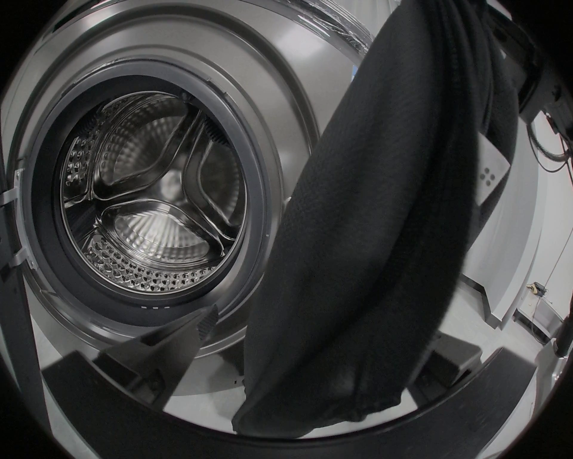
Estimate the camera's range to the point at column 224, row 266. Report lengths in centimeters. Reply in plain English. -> From the viewpoint of this photo, the point at column 224, row 266 is 23.8 centimeters away.
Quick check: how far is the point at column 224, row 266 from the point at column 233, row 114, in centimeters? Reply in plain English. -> The estimated distance from the point at column 233, row 114 to the point at column 224, row 266 is 21.1 centimeters.
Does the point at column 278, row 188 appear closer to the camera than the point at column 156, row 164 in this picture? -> yes
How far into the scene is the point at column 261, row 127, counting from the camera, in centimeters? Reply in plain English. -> Along the camera's viewing axis, the point at column 261, row 127 is 13.5 centimeters out.
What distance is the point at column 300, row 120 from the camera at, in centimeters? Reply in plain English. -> The point at column 300, row 120 has a depth from the camera of 14.4 centimeters.
